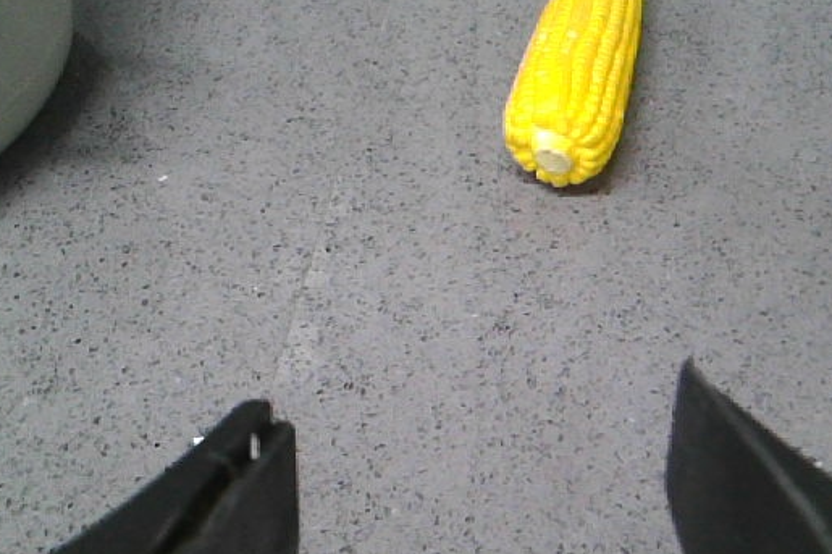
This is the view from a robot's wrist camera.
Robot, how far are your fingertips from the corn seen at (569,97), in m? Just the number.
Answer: 0.241
